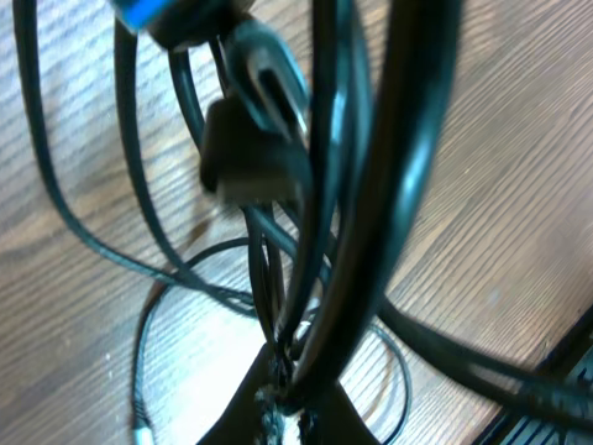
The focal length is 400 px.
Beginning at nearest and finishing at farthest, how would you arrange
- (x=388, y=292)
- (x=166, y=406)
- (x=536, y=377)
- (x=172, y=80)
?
(x=172, y=80) → (x=166, y=406) → (x=388, y=292) → (x=536, y=377)

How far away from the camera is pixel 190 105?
222 mm

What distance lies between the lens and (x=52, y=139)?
201mm

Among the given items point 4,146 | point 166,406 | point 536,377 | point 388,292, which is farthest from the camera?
point 536,377

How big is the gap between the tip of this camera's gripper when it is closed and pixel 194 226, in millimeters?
156

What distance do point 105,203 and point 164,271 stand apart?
0.050 m

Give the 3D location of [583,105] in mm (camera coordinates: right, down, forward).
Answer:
(272, -111, 375)

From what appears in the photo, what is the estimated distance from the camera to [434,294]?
0.324 meters

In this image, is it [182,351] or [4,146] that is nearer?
[4,146]

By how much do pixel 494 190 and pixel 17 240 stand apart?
13.39 inches

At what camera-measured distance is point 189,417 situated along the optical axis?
0.819ft

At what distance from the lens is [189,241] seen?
23.6 cm

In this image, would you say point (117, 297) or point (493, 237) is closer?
point (117, 297)

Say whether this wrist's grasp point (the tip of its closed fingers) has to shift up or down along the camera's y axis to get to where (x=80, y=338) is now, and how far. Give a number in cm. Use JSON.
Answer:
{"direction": "down", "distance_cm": 2.9}

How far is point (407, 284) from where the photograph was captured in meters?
0.311

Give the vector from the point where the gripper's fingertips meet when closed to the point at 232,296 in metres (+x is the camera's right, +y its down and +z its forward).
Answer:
(-0.039, 0.012, 0.156)

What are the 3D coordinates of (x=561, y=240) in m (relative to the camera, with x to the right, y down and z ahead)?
(0.259, 0.017, 0.387)

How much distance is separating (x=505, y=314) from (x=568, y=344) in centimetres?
9.8

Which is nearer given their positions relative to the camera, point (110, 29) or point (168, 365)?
point (110, 29)

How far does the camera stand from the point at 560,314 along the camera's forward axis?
403 millimetres

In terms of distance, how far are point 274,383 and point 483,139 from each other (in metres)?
0.313

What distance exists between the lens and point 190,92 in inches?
8.69

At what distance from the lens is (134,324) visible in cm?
22.8

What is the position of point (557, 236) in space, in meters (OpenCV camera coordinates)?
(0.253, 0.014, 0.385)

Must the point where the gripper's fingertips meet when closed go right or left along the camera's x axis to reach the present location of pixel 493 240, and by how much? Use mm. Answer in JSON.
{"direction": "right", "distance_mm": 171}

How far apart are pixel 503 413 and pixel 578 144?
0.268 metres

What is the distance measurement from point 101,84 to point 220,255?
11.3 centimetres
